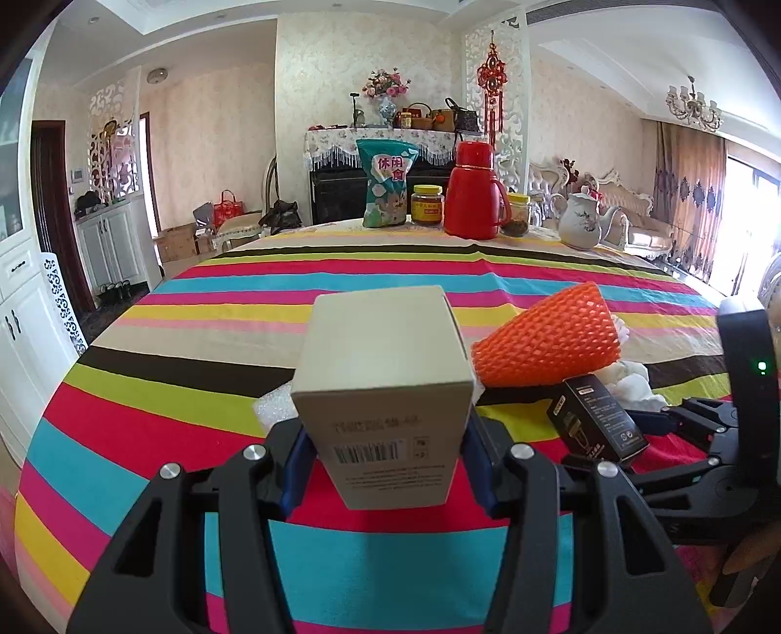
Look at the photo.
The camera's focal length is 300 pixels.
gripper aperture needed for the beige cardboard box? -> roughly 50 millimeters
Give me the depth of the beige cardboard box. -> 78 millimeters.
